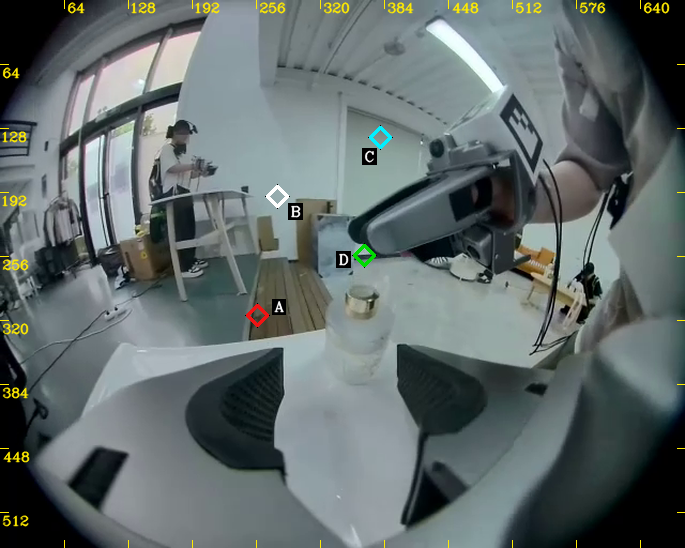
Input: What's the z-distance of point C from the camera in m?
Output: 2.24 m.
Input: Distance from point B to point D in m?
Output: 1.71 m.
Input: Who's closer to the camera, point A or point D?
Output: Point A.
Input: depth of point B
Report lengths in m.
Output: 1.98 m.
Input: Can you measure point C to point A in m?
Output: 3.13 m.
